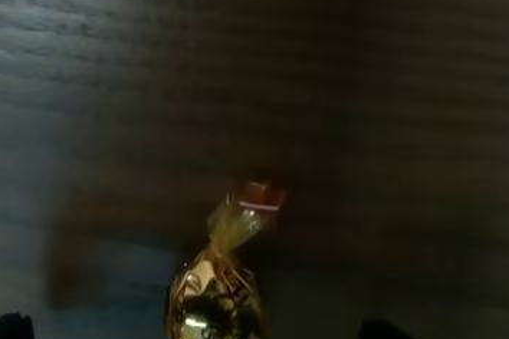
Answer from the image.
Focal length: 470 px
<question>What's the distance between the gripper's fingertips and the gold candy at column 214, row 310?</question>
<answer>roughly 8 millimetres</answer>
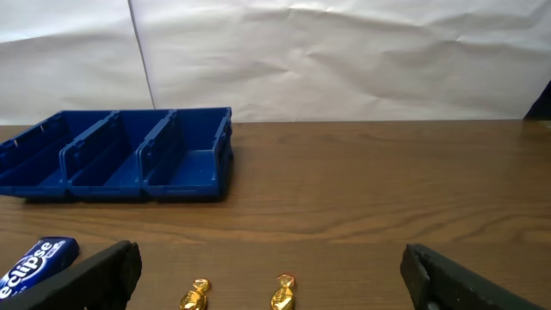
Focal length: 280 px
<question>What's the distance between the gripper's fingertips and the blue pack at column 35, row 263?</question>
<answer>roughly 300 millimetres</answer>
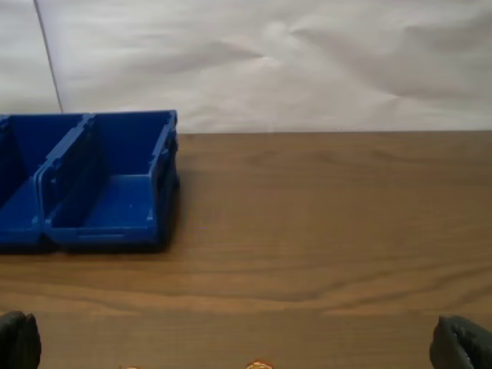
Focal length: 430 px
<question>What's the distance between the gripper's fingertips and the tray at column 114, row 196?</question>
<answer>roughly 400 millimetres</answer>
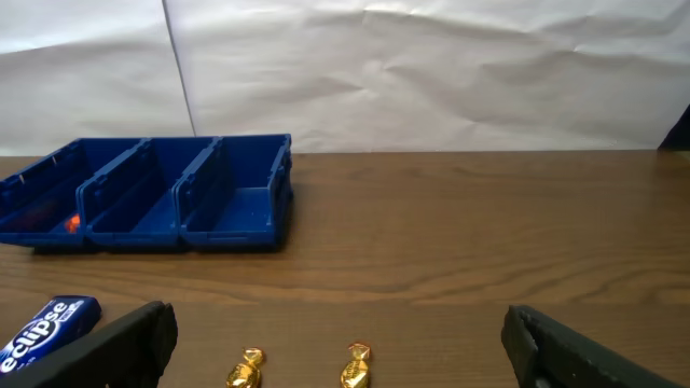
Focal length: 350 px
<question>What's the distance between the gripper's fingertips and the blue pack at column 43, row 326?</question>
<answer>roughly 304 millimetres</answer>
